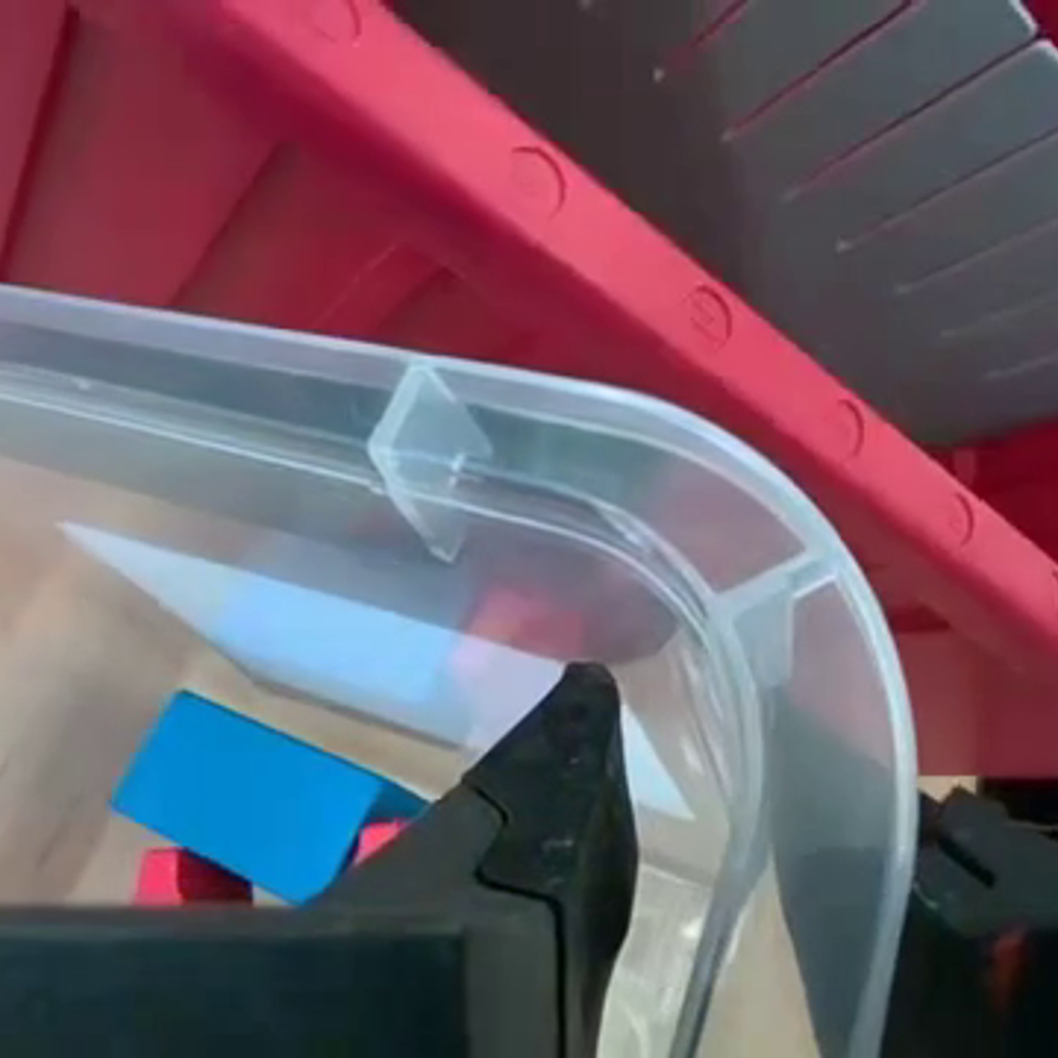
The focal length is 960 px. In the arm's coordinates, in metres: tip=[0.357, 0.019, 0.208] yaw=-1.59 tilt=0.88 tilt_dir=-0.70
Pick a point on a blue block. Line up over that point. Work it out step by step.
Blue block: at (233, 789)
Spot straight below the gripper: (214, 772)
Offset right in the image ≈ 0.005 m
Offset up in the image ≈ -0.004 m
Image right, in the arm's axes = (cos(yaw), sin(yaw)) = (cos(-1.59), sin(-1.59)) = (-0.019, -1.000)
Image up, in the arm's axes = (-sin(yaw), cos(yaw)) = (1.000, -0.019)
Move = offset right · image right + offset up · image up = 0.005 · (-0.019, -1.000) + (-0.004) · (1.000, -0.019) = (-0.004, -0.005) m
Target = tip + move = (0.357, 0.019) + (-0.004, -0.005) = (0.353, 0.014) m
Length of the move = √((-0.004)² + (-0.005)²) = 0.006 m
Lined up before the move (within 0.02 m)? 0.006 < 0.02, so yes
